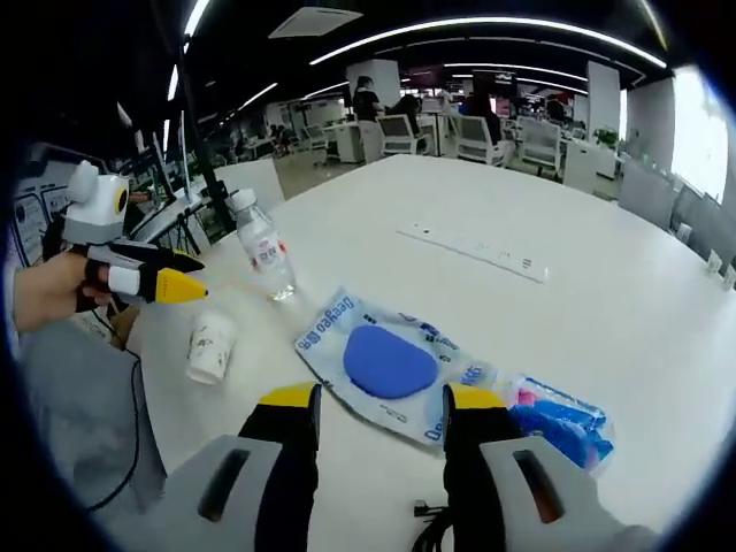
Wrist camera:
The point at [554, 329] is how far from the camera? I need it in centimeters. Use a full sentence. Relative to the camera, the point at [554, 329] sits at a depth of 24.7 centimeters.
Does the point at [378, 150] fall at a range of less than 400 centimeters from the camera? Yes
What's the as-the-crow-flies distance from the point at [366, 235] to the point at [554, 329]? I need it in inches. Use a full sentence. The direct distance between the point at [366, 235] and the point at [554, 329] works out to 14.6 inches.
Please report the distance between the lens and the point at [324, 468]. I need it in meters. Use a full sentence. Seen from the camera, the point at [324, 468] lies at a depth of 0.172 meters.
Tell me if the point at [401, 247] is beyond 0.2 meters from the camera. Yes
